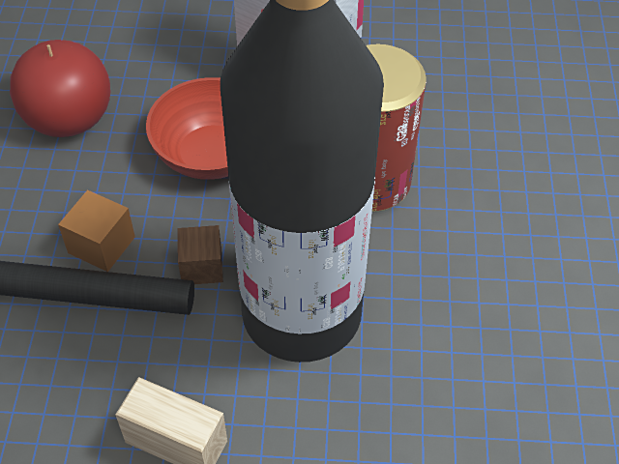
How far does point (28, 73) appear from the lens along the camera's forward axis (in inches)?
29.54

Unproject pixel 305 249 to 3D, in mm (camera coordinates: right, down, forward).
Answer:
(-3, 11, 568)

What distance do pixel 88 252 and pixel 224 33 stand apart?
0.885 feet

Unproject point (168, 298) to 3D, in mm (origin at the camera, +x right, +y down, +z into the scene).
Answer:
(-100, 47, 683)

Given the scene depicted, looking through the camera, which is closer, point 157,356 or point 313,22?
point 313,22

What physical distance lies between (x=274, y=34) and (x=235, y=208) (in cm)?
13.6

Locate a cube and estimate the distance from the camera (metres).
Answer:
[200, 254], 0.696 metres

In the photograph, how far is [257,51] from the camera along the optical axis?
482 millimetres

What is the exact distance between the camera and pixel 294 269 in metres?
0.58

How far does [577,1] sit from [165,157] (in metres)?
0.43

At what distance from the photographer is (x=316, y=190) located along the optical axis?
1.719ft

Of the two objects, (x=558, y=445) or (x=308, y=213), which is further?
(x=558, y=445)

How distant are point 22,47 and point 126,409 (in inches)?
15.90

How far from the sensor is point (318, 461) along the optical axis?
63.6cm

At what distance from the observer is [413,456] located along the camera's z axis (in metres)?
0.64

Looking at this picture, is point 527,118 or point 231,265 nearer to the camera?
point 231,265

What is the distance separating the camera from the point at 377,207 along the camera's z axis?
74.9 centimetres

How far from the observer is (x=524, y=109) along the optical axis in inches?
32.45
